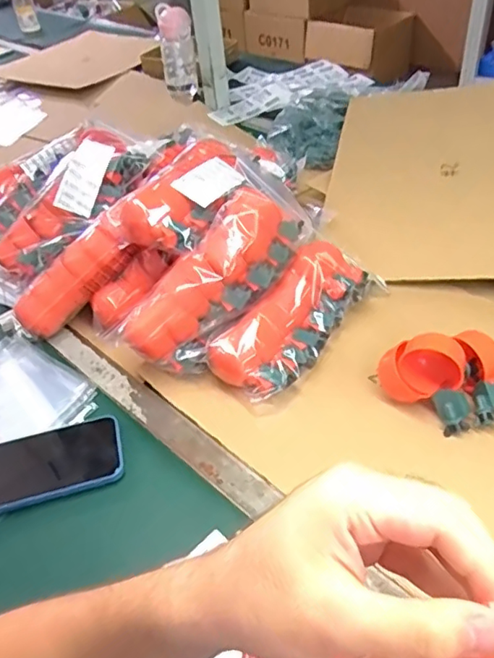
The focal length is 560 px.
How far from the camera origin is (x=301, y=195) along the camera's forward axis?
0.963 meters

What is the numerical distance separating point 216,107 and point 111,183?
57.0 cm

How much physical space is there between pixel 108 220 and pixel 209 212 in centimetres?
13.6

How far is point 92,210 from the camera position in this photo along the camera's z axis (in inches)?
29.02

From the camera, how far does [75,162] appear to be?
2.398ft

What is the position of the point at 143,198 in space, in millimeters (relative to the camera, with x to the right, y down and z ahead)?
(-119, -150, 636)

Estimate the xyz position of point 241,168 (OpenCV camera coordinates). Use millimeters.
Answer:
(-6, -186, 641)

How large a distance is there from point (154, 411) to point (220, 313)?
0.445 feet

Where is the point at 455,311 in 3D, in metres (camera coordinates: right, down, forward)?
(0.260, -0.022, 0.694)

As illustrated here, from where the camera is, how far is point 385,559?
0.278m

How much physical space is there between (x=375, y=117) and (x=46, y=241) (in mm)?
606

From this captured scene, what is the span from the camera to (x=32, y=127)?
1315mm

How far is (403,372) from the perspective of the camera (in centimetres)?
57.1

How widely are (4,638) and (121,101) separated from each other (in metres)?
1.328

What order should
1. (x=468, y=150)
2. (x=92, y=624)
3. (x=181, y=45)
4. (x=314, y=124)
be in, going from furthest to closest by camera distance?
(x=181, y=45) > (x=314, y=124) > (x=468, y=150) > (x=92, y=624)

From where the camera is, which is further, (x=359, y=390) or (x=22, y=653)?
(x=359, y=390)

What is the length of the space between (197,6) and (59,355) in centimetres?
78.5

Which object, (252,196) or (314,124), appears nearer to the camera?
(252,196)

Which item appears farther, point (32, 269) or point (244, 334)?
point (32, 269)

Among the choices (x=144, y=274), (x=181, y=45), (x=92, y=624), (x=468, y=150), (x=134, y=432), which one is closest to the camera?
(x=92, y=624)

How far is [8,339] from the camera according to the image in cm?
71.0

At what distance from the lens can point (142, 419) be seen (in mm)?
617

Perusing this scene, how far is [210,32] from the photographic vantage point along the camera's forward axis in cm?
112.6
